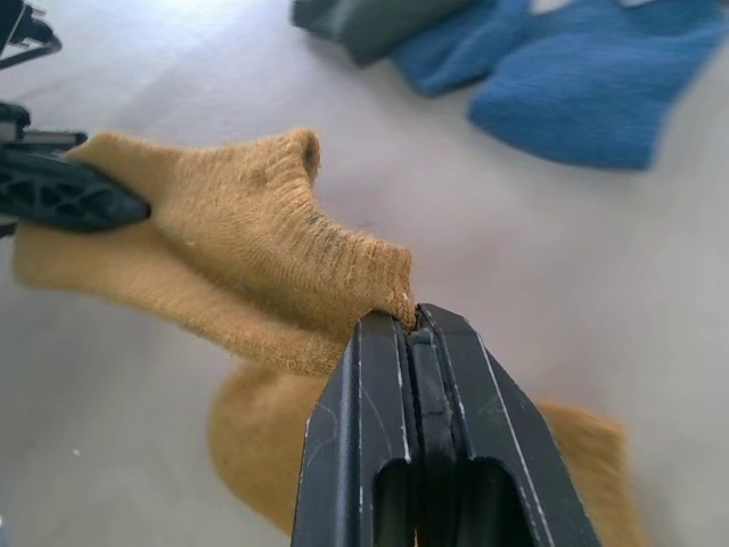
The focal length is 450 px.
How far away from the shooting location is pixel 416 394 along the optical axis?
6.6cm

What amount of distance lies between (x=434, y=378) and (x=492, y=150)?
0.555 ft

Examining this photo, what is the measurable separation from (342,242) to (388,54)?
0.184 metres

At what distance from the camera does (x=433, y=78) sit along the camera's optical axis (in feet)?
0.740

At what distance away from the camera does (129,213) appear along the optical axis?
169 mm

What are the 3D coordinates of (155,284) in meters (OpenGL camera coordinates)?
(-0.064, -0.003, -0.142)

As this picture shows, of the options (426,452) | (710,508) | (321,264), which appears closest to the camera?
(426,452)

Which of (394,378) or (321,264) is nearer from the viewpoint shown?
(394,378)

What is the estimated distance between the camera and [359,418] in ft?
0.199

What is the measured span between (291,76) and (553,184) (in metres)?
0.164

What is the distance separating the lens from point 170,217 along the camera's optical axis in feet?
0.497

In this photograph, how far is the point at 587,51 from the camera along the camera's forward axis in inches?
7.76

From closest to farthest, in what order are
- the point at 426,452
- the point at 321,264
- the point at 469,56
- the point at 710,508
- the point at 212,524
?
the point at 426,452 < the point at 321,264 < the point at 710,508 < the point at 212,524 < the point at 469,56

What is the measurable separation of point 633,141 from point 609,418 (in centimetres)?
11.0

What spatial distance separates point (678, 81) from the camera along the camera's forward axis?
0.592 feet

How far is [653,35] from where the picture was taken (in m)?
0.195

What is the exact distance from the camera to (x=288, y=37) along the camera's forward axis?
11.11 inches

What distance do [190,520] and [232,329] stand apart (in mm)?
106

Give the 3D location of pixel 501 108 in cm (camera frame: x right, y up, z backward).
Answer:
(6.4, 7.4, -19.8)

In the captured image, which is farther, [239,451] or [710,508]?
[239,451]

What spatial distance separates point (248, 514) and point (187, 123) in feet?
0.715

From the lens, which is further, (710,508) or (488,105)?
(488,105)

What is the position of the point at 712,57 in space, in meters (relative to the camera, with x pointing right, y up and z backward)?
(0.161, 0.099, -0.201)
